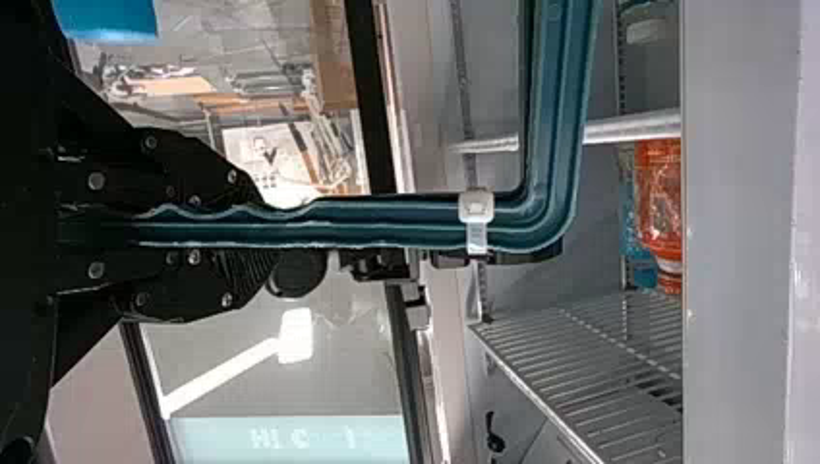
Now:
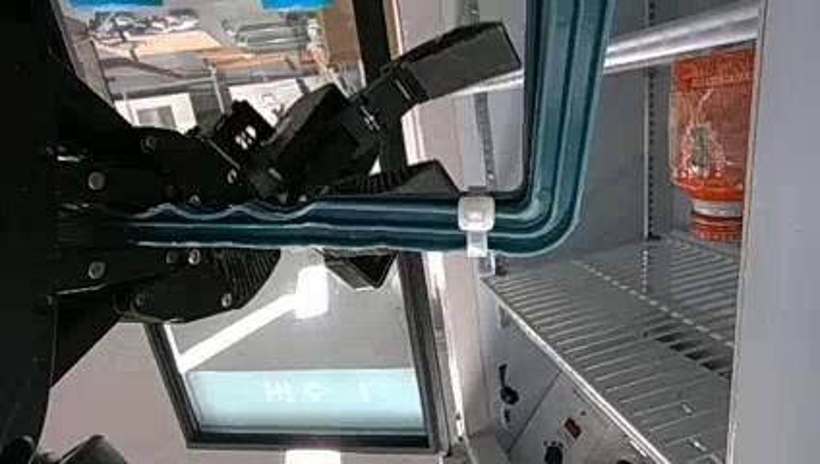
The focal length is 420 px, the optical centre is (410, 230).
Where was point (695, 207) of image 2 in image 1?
[659, 265]
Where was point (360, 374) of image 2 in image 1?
[348, 420]
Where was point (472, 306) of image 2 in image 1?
[460, 353]
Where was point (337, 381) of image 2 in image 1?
[324, 428]
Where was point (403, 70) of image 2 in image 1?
moved
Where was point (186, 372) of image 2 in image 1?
[168, 416]
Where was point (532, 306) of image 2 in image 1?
[518, 353]
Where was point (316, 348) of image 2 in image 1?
[304, 394]
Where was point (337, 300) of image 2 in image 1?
[322, 345]
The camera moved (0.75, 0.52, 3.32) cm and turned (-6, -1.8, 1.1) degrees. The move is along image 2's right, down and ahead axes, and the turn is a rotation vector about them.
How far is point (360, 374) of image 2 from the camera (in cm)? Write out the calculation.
In image 1: (348, 420)
Lens distortion: small
Without the rotation = (348, 420) rotated by (6, 1.8, -1.1) degrees = (367, 370)
Parallax in x = 367 − 360 = 7 px, too small to triangulate
Depth by eye ≈ 78.8 cm
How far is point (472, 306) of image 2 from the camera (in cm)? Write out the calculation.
In image 1: (460, 353)
Lens distortion: small
Without the rotation = (460, 353) rotated by (6, 1.8, -1.1) degrees = (474, 306)
Parallax in x = 474 − 472 = 2 px, too small to triangulate
Depth by eye ≈ 66.9 cm
